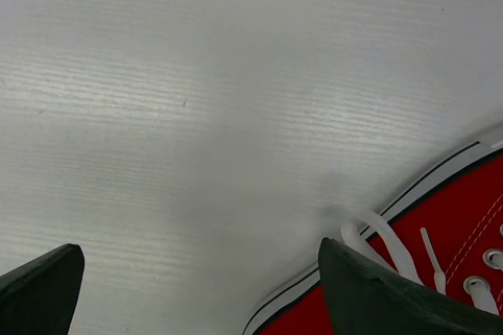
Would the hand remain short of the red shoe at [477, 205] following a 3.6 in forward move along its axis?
no
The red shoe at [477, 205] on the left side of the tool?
no
